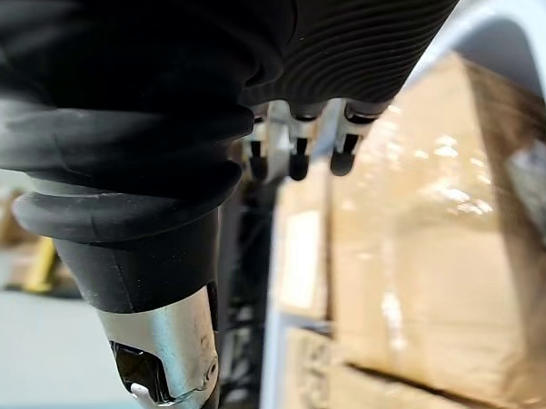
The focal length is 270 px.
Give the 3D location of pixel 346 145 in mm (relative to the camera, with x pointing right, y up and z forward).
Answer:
(40, 32, 153)

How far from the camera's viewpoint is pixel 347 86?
0.089 metres

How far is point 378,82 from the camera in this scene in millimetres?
91

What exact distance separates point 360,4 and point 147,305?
8.6cm

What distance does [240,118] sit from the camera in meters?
0.063

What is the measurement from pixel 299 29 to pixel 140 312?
78mm

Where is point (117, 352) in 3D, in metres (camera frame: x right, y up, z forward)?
(-0.046, -0.043, 0.076)

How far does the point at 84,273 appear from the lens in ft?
0.206

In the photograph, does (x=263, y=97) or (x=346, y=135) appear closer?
(x=263, y=97)

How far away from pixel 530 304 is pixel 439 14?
179 mm

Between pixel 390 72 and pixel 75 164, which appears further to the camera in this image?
pixel 390 72

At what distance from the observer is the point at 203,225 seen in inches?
2.67

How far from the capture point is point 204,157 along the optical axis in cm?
5.9

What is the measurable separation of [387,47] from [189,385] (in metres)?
0.114

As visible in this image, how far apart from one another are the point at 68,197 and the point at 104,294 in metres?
0.026

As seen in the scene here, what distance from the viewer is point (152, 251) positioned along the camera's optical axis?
0.062 m

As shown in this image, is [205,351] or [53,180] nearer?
[53,180]

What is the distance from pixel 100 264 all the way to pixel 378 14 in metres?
0.085

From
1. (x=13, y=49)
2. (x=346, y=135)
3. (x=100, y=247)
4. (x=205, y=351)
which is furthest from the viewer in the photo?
(x=346, y=135)

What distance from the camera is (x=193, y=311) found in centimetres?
7.6

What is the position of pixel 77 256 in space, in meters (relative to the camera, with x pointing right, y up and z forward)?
(-0.045, -0.012, 0.061)

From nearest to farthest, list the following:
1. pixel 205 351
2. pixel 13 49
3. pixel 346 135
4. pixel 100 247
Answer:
pixel 13 49
pixel 100 247
pixel 205 351
pixel 346 135

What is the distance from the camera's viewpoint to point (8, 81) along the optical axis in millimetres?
42
